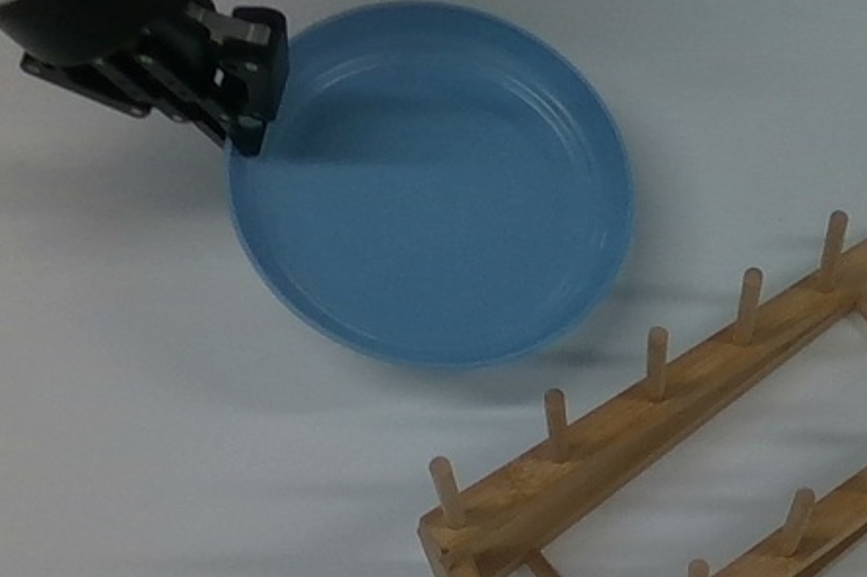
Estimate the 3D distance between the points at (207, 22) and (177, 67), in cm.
3.0
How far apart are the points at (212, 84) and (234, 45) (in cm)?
5.6
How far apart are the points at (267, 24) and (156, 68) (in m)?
0.05
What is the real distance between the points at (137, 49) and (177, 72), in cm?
2.0
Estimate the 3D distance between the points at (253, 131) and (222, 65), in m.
0.04
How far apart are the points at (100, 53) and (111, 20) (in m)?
0.02
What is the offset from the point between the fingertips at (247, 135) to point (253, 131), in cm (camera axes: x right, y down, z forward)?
0.9, 0.0, -2.3
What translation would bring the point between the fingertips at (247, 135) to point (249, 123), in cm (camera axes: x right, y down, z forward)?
0.8, -0.3, -2.7
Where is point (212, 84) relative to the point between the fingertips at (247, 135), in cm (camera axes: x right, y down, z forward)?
-0.5, -1.9, -4.5
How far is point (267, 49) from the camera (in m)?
0.74
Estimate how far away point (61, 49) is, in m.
0.70
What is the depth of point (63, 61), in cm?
70.8
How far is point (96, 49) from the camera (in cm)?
70.2
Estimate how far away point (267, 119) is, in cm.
82.6
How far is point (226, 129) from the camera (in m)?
0.81
